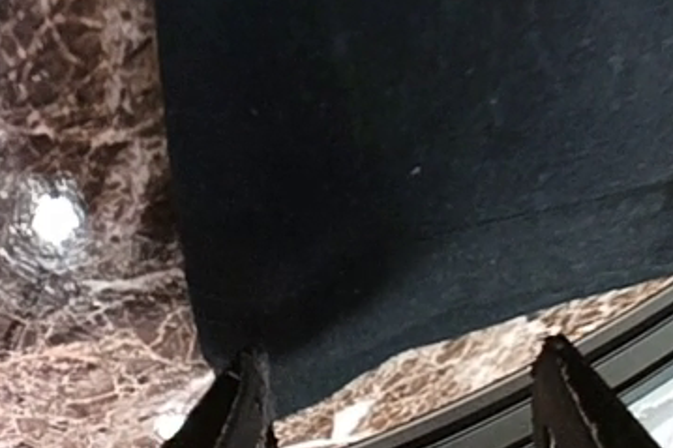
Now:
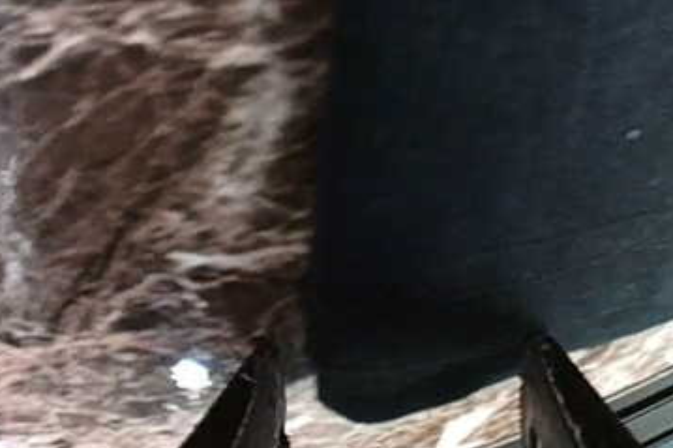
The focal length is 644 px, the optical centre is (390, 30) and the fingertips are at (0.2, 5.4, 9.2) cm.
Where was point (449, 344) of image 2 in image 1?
[305, 348]
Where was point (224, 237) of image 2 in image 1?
[119, 266]
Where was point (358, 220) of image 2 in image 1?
[211, 248]
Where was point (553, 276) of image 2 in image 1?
[377, 287]
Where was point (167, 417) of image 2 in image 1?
[101, 416]
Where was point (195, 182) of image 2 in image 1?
[94, 227]
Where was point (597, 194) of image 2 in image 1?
[396, 220]
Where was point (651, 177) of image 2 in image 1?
[444, 202]
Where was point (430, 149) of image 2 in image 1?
[252, 193]
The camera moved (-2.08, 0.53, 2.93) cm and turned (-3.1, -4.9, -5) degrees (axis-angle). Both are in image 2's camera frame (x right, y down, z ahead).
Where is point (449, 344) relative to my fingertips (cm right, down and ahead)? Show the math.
Same point in image 1: (305, 348)
Lens distortion: too large to triangulate
Estimated depth ≈ 9.4 cm
Right of the camera ≈ 0.9 cm
Down from the camera ≈ 5.0 cm
Offset = (right, down, depth) - fingertips = (0.9, 5.0, 9.4) - (0.2, 5.4, 9.2) = (0.7, -0.4, 0.2) cm
Between the fingers? yes
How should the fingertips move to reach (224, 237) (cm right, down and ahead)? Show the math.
Same point in image 1: (119, 266)
Lens distortion: too large to triangulate
Estimated depth ≈ 8.0 cm
Right of the camera ≈ -2.2 cm
Down from the camera ≈ 2.7 cm
Offset = (right, down, depth) - fingertips = (-2.2, 2.7, 8.0) - (0.2, 5.4, 9.2) = (-2.4, -2.7, -1.2) cm
Between the fingers? no
